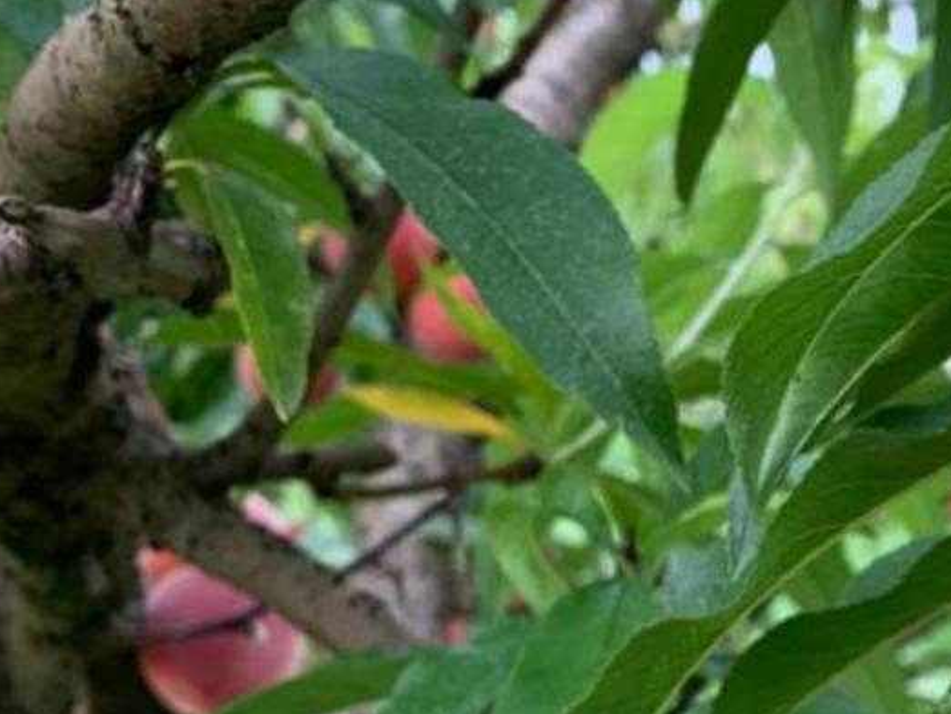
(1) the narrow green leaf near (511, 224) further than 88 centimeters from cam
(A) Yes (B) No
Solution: B
